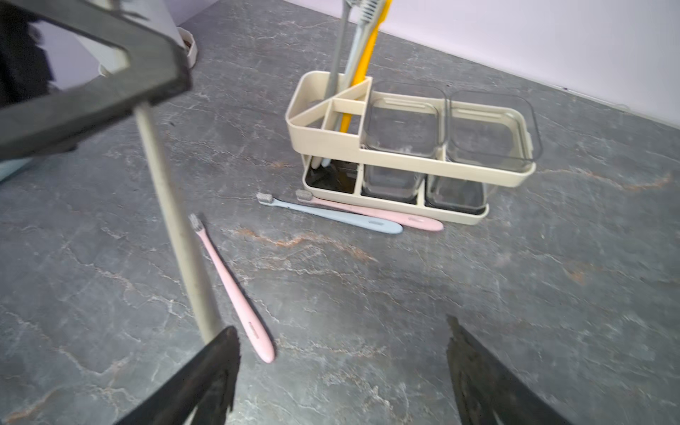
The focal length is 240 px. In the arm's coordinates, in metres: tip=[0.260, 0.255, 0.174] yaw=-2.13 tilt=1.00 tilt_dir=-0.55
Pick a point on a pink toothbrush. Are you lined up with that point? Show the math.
Pink toothbrush: at (419, 222)
Spot straight below the gripper: (347, 353)
Error right in the picture ≈ 0.088 m
Error up in the picture ≈ 0.128 m
Picture right, in the arm's axes = (cos(yaw), sin(yaw)) = (cos(-2.13), sin(-2.13)) = (-0.531, -0.848)
Picture up, in the arm's axes = (-sin(yaw), cos(yaw)) = (0.848, -0.531)
Move = error right × picture right + error up × picture up = 0.088 × (-0.531, -0.848) + 0.128 × (0.848, -0.531) = (0.062, -0.143) m
Goal = tip + move = (0.260, 0.255) + (0.062, -0.143) = (0.322, 0.112) m
Length of the move = √(0.062² + (-0.143)²) = 0.156 m
Lined up (within 0.02 m)? 0.156 ≥ 0.02, so no
